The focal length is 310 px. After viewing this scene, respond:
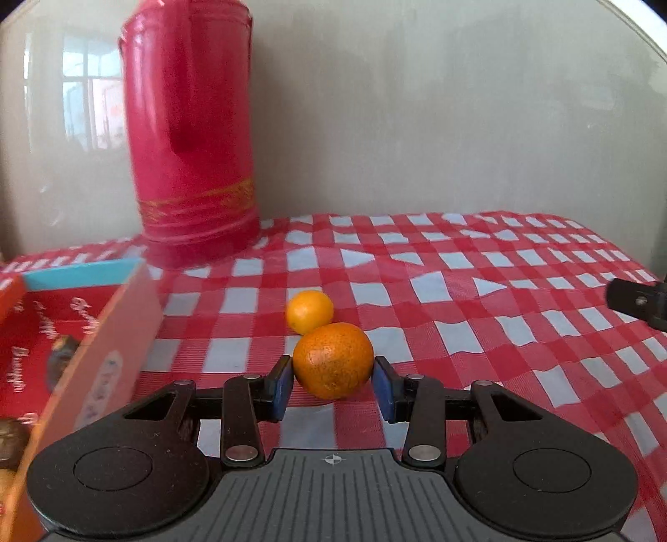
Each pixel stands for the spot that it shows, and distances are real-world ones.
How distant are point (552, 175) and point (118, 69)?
0.750m

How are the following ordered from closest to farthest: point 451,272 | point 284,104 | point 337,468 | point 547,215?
point 337,468 → point 451,272 → point 284,104 → point 547,215

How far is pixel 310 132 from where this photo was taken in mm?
391

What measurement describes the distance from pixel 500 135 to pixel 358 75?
0.806 ft

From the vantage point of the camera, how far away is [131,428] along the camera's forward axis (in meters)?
0.061

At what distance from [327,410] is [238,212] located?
9.23 inches

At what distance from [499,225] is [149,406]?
1.518ft

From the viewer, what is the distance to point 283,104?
366 mm

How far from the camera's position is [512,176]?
0.441 meters

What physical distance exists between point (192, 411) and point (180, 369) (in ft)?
0.413

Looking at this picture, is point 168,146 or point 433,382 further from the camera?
point 168,146

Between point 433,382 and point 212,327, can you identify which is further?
point 212,327

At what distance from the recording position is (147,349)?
0.650 ft

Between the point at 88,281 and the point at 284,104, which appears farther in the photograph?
the point at 284,104

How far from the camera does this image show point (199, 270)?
0.992ft

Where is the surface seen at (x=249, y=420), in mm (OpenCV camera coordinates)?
(-22, 35, 74)

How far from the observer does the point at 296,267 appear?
0.302 meters

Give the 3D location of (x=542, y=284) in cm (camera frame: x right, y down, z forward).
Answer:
(22.0, -0.3, 27.3)

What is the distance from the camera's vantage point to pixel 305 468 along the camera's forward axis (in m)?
0.056

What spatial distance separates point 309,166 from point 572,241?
1.380ft

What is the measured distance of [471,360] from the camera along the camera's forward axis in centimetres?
19.4

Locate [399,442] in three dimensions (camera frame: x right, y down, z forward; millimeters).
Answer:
(35, 81, 147)

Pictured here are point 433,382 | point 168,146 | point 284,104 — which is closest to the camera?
point 433,382
